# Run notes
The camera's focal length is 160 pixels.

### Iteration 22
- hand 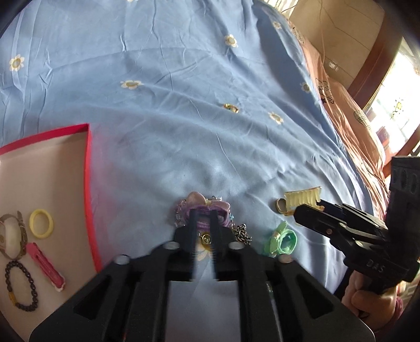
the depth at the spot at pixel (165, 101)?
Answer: Around 257 mm
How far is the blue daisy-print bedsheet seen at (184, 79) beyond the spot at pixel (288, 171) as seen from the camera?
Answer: Around 62 mm
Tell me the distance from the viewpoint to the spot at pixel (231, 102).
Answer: Around 324 mm

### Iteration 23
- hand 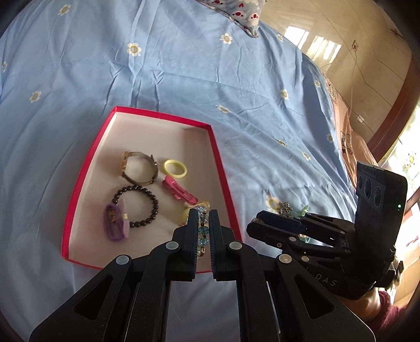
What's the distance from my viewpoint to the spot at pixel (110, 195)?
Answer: Around 193 mm
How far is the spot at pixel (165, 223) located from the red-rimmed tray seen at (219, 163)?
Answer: Around 140 mm
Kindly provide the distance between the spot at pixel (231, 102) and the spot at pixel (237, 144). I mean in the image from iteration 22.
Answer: Around 134 mm
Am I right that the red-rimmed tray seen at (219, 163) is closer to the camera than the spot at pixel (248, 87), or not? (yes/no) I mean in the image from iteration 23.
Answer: Yes
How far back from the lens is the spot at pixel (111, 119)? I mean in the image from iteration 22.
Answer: Around 205 mm
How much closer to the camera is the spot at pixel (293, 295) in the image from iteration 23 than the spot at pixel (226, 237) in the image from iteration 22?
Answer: 47 mm
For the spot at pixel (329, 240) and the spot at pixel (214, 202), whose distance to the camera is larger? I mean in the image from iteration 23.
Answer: The spot at pixel (214, 202)
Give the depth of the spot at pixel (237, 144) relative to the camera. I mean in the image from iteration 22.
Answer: Around 244 mm
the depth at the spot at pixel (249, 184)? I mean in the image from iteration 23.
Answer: Around 304 mm
